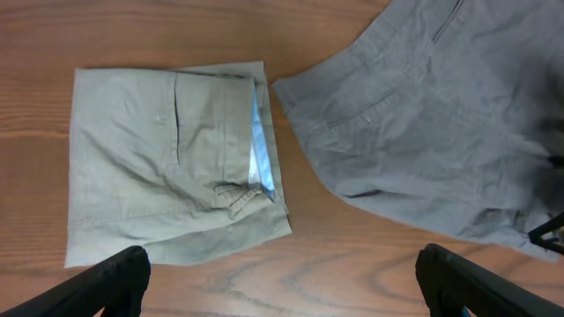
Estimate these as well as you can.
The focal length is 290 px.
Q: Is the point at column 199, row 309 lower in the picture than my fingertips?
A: yes
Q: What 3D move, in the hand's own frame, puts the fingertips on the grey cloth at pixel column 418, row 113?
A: right 211 millimetres, down 61 millimetres, forward 365 millimetres
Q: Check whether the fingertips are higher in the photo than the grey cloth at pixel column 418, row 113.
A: no
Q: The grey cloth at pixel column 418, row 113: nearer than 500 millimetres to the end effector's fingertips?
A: yes
